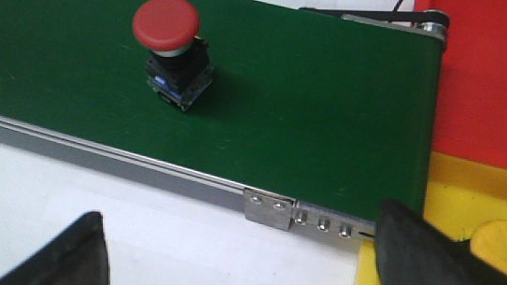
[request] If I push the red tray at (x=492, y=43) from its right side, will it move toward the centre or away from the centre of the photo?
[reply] toward the centre
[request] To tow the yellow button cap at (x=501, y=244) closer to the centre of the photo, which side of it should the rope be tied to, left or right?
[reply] left
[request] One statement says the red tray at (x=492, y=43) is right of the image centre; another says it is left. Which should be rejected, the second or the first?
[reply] the second
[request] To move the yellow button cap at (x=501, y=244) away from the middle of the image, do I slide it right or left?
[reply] right
